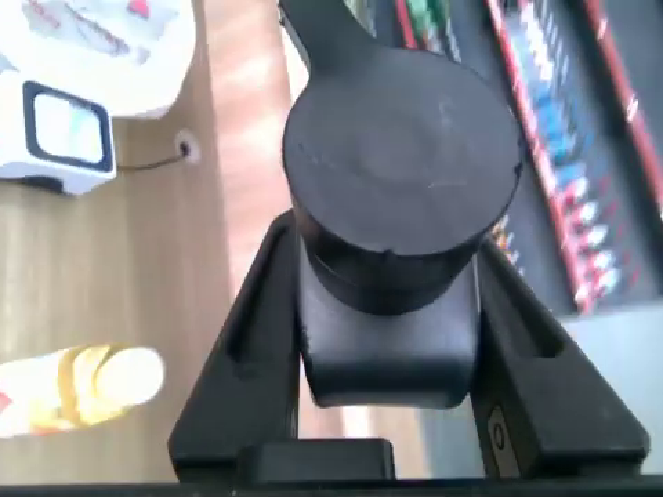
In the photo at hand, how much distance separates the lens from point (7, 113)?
43.3cm

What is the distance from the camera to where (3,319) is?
430 mm

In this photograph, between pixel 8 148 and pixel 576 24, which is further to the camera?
pixel 576 24

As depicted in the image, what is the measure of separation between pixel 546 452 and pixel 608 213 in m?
2.355

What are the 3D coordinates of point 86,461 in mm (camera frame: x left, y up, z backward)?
(258, -225, -471)

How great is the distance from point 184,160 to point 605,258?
6.490 ft

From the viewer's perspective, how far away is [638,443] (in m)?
0.067

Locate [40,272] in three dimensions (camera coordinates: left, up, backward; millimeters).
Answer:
(307, -26, -474)

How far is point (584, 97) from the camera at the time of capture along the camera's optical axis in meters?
2.184

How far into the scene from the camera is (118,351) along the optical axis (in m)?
0.340

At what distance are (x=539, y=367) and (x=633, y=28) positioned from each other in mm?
2792

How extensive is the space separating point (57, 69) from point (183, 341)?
38.4cm

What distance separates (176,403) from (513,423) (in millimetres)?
595

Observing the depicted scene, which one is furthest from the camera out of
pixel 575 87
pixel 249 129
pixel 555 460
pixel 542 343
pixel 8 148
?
pixel 575 87

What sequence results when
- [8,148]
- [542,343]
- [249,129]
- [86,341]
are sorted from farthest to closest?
[249,129] → [86,341] → [8,148] → [542,343]

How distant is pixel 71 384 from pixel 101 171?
256 mm

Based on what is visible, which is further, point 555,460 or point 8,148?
point 8,148

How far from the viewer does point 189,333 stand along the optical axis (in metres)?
0.654

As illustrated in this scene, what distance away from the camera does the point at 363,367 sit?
8.6 cm

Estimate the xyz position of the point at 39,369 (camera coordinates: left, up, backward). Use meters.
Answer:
(0.224, -0.093, -0.344)

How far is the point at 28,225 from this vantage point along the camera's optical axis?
1.556 ft

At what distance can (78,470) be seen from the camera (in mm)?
461

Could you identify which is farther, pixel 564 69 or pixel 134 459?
pixel 564 69
